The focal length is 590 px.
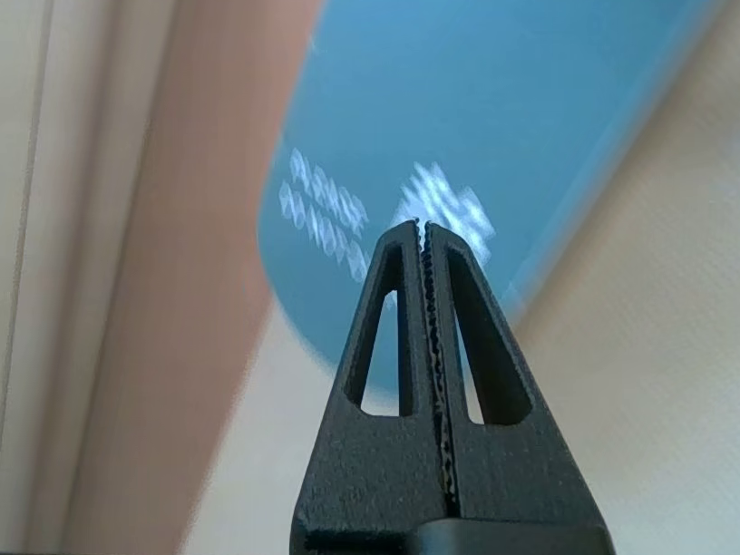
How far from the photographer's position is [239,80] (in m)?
0.422

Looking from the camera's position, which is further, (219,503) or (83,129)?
(83,129)

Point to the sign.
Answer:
[451, 117]

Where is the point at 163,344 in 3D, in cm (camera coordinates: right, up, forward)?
(-20.3, -6.6, 56.0)

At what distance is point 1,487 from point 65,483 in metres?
0.159

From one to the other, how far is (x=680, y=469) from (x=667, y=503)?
10mm

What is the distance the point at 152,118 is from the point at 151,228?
10.3cm

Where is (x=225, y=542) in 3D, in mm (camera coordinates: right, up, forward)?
(-81, -147, 315)

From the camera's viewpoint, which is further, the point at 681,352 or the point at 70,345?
the point at 70,345

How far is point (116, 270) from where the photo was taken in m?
0.618

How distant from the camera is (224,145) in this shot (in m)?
0.448

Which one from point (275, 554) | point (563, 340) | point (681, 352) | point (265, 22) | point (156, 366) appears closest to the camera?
point (681, 352)

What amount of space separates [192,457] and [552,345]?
18.42 inches

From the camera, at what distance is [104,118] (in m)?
0.491

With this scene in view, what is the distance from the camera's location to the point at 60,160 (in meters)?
0.459

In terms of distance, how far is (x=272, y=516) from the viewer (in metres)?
0.279

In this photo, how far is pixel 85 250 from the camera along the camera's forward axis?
0.556m

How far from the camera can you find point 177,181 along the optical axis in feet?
1.659
